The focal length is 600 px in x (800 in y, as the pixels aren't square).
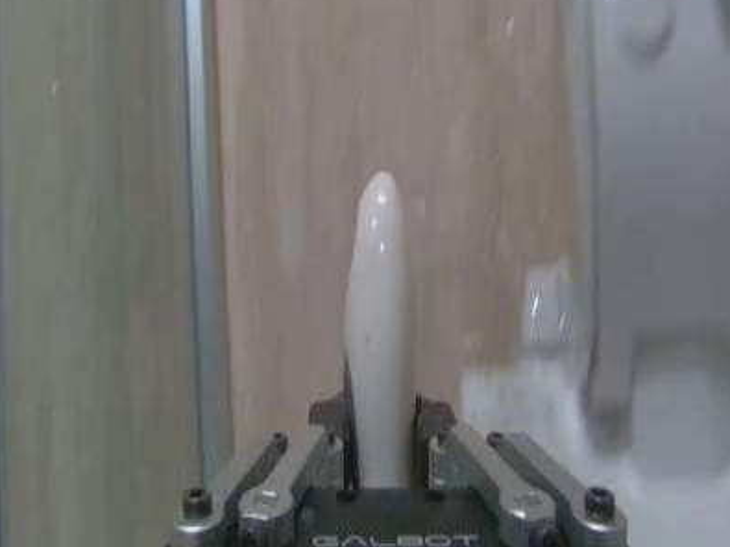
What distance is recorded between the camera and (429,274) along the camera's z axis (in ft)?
2.351

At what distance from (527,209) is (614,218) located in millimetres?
339

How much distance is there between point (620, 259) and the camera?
378 millimetres

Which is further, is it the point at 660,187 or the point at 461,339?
the point at 461,339

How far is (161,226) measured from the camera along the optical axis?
0.719 metres

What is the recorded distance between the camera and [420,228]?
72.4 cm

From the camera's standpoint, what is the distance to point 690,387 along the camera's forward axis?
1.285ft

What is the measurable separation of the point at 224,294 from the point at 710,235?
0.548 m

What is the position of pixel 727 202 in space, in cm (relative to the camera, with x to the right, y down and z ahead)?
(21.9, -3.2, 36.2)

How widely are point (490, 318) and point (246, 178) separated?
1.078 ft

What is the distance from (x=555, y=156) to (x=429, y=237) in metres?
0.166

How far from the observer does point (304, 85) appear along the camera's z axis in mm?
761

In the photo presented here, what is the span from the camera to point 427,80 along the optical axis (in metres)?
0.742

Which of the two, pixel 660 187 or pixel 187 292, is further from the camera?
pixel 187 292

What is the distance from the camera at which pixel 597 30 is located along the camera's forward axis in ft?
1.251

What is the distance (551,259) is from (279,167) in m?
0.341

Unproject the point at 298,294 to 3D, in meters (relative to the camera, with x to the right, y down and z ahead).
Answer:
(-0.082, 0.021, 0.737)

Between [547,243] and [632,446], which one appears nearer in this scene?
[632,446]

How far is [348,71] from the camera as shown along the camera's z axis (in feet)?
2.480

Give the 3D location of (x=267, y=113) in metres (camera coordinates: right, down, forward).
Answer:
(-0.127, -0.153, 0.764)

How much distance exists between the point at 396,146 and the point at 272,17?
212 millimetres
